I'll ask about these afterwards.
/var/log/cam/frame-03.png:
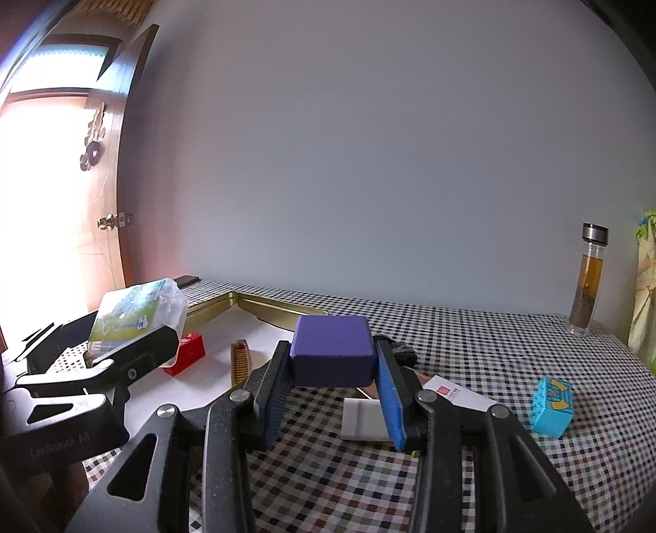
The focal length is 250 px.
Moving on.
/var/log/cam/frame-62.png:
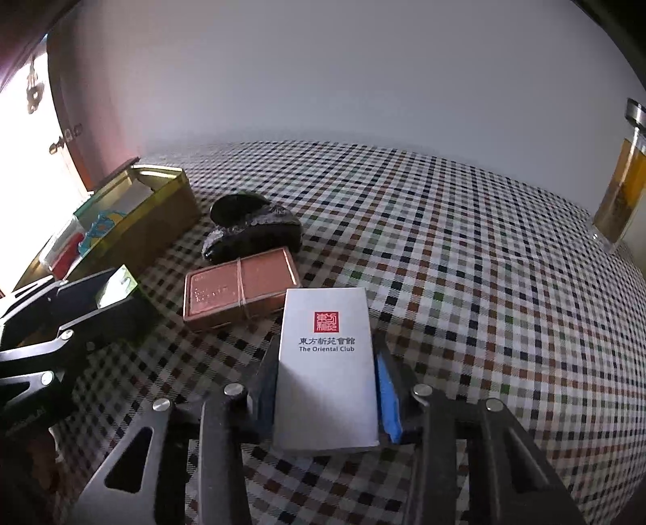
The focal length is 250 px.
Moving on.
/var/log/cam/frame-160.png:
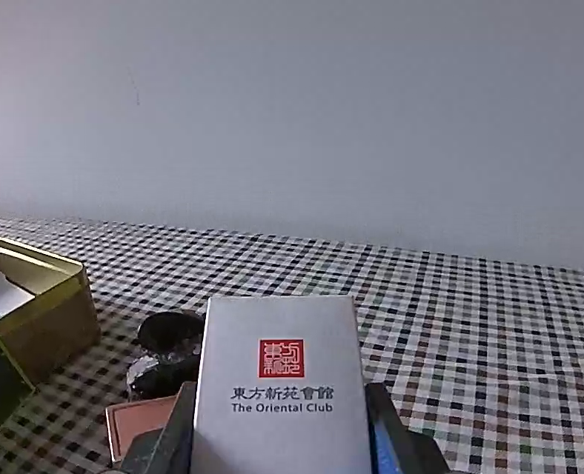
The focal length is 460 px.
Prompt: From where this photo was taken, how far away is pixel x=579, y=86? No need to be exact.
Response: Seen from the camera, pixel x=579, y=86 lies at a depth of 33 cm.

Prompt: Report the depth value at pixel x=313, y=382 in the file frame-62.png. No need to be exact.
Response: The depth at pixel x=313, y=382 in the file frame-62.png is 9 cm.

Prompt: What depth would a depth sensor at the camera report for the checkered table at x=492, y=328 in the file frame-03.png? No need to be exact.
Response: The depth at the checkered table at x=492, y=328 in the file frame-03.png is 37 cm.

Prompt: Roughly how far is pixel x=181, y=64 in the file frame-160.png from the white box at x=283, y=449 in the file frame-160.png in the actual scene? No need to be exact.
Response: The distance separating pixel x=181, y=64 in the file frame-160.png and the white box at x=283, y=449 in the file frame-160.png is roughly 42 cm.

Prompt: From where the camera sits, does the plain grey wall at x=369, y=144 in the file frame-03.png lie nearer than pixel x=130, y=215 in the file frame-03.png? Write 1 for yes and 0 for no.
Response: 1

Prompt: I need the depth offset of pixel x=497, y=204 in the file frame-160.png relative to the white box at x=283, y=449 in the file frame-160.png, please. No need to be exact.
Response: The depth gap between the white box at x=283, y=449 in the file frame-160.png and the farther pixel x=497, y=204 in the file frame-160.png is 30 cm.

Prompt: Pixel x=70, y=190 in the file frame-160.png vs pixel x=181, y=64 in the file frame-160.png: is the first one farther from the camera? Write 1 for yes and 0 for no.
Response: 1

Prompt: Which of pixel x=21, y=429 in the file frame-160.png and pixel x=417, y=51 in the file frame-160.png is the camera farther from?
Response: Comparing how far pixel x=21, y=429 in the file frame-160.png and pixel x=417, y=51 in the file frame-160.png are from the camera, the farther is pixel x=417, y=51 in the file frame-160.png.

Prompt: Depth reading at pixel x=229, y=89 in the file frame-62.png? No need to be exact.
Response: Pixel x=229, y=89 in the file frame-62.png sits 30 cm from the camera.

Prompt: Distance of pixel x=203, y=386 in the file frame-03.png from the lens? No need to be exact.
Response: Looking through the camera, pixel x=203, y=386 in the file frame-03.png is about 23 cm away.

